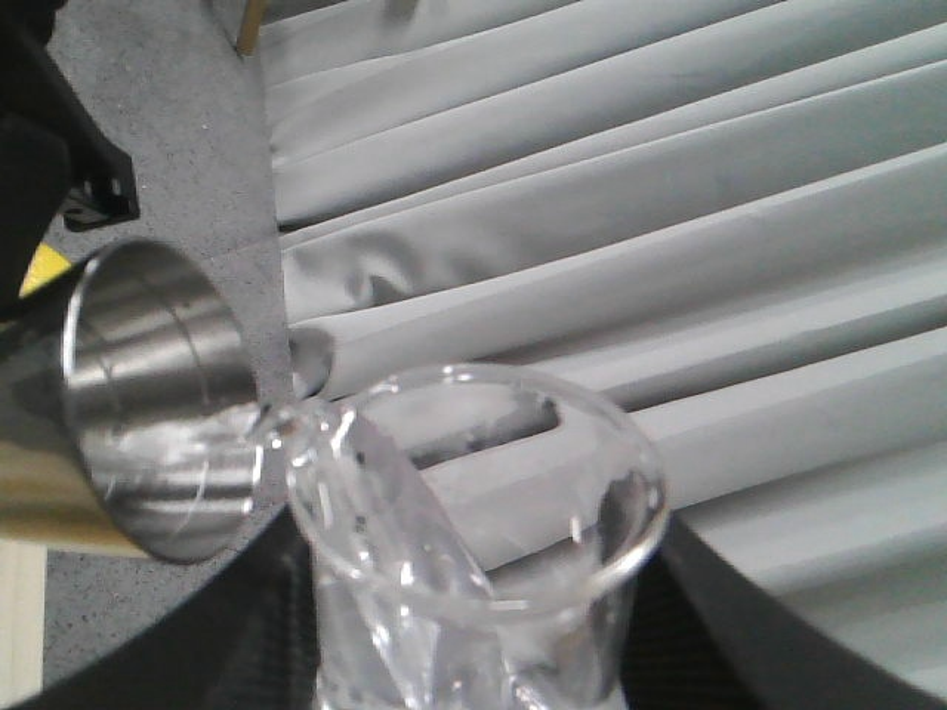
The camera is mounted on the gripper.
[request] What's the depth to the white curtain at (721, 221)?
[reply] 0.636 meters
